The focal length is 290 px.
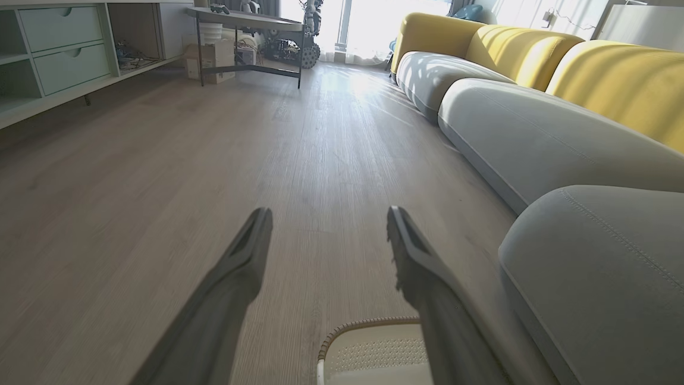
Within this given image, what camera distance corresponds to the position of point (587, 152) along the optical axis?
0.83m

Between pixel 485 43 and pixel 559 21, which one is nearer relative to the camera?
pixel 559 21

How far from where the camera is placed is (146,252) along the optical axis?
725 mm

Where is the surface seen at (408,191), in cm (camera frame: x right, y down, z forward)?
(26.1, -0.3, 115.8)

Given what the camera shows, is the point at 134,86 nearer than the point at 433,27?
Yes

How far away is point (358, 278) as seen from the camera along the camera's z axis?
0.76 m

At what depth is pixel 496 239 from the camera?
97.9 centimetres

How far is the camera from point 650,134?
3.584 feet

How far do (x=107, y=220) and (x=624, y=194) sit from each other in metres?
1.24

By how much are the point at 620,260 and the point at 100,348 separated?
2.995 feet

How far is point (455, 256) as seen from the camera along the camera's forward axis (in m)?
0.88

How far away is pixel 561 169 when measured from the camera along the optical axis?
0.87 m

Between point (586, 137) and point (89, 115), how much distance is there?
2042 mm

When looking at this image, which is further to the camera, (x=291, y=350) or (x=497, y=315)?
(x=497, y=315)

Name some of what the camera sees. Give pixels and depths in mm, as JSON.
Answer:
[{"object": "basket", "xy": [369, 351], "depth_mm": 484}]

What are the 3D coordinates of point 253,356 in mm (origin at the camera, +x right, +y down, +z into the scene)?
(-168, 312, 556)

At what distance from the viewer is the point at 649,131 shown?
1.10 metres

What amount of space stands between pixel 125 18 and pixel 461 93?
6.418ft
